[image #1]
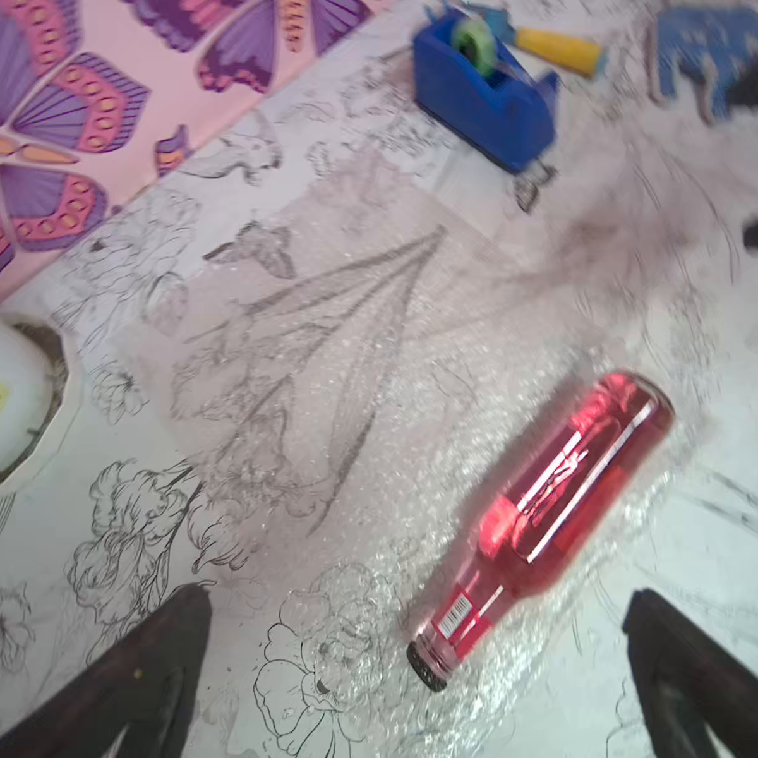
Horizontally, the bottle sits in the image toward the right.
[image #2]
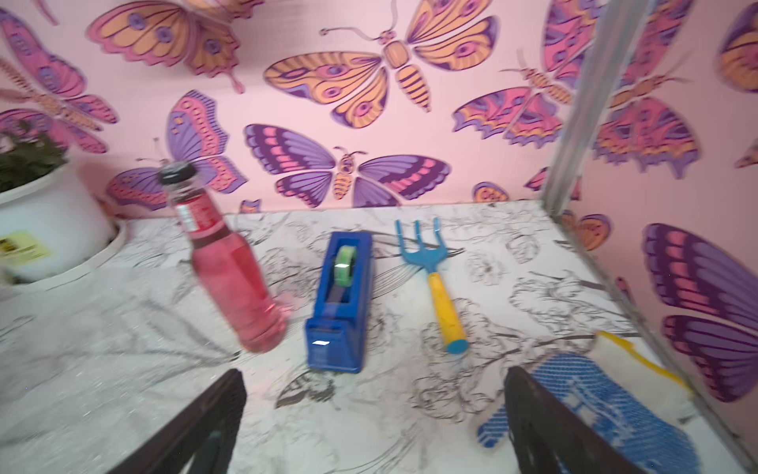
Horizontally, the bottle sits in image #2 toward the left.
